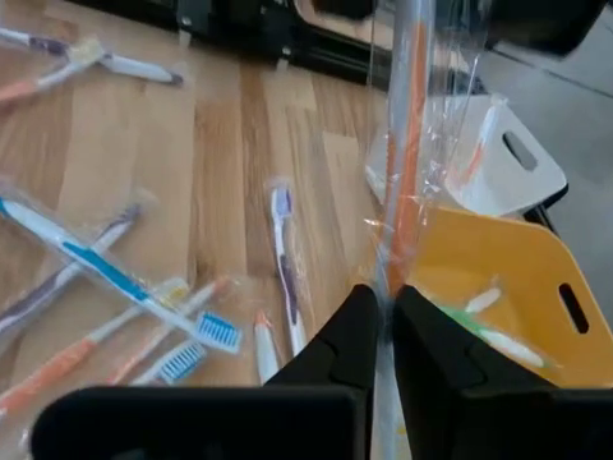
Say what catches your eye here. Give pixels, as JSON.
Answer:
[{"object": "orange toothbrush", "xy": [402, 152]}]

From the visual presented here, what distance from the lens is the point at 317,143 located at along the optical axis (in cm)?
43.7

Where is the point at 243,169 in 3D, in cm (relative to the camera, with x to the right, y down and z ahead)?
(-5.6, -5.4, 38.0)

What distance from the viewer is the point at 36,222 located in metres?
0.273

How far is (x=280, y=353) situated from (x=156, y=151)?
195mm

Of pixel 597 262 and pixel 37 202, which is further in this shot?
pixel 597 262

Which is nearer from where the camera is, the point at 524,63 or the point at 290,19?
the point at 290,19

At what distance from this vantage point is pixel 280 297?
320mm

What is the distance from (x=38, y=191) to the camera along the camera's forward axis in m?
0.300

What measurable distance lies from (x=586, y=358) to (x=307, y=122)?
1.134 ft

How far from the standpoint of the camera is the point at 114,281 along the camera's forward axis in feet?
0.870

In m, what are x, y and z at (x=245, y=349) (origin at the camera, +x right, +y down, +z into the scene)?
(-0.041, 0.081, 0.287)

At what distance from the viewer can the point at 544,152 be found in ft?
1.494

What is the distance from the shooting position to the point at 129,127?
0.360 m

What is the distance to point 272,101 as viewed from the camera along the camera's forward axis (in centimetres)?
44.9

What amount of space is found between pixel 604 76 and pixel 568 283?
181.14 inches

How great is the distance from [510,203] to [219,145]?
0.312 metres

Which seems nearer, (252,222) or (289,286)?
(289,286)
